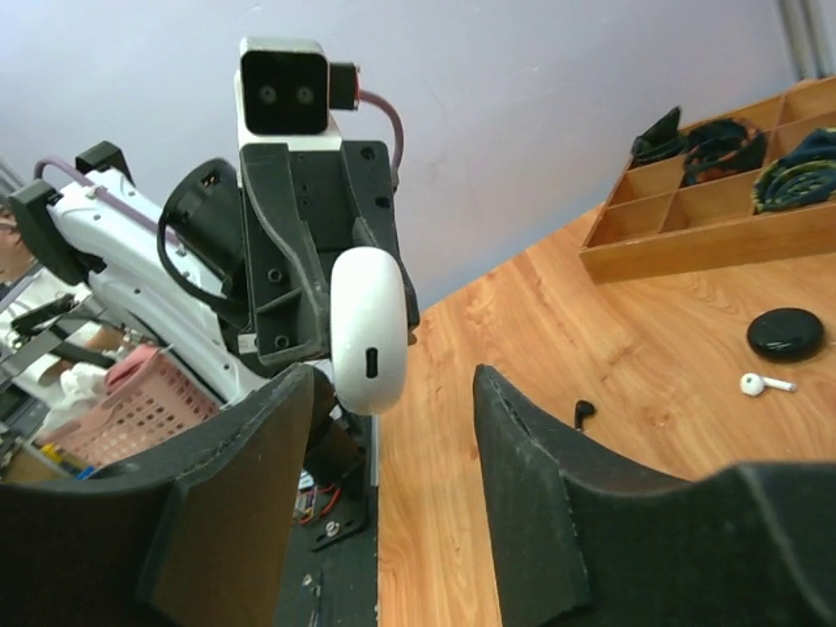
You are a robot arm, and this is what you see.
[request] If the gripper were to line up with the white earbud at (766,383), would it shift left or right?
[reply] Hmm, right.
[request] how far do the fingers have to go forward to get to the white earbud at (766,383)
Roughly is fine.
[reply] Around 0.12 m to go.
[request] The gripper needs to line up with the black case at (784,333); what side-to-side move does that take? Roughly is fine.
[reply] 0.28 m to the right, roughly.
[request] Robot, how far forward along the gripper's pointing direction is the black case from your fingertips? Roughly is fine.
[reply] I'd say 0.15 m.
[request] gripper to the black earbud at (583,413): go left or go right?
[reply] I'd say right.
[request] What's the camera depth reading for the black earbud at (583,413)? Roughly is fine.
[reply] Its depth is about 0.45 m.
